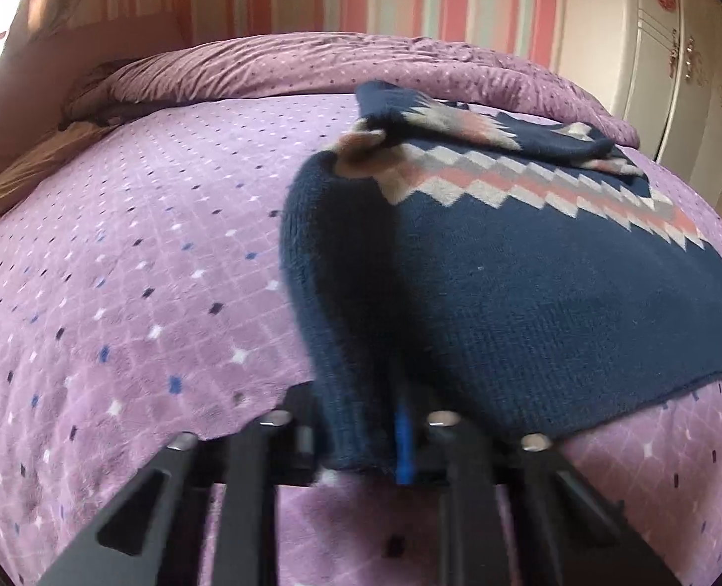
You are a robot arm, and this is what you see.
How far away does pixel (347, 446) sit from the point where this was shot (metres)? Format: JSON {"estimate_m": 0.079}
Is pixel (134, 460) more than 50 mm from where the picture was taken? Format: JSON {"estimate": true}
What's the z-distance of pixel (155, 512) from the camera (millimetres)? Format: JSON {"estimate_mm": 41}
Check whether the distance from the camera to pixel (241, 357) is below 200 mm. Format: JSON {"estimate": true}
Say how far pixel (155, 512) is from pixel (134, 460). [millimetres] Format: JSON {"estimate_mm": 79}
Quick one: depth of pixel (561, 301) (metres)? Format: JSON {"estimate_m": 0.148}
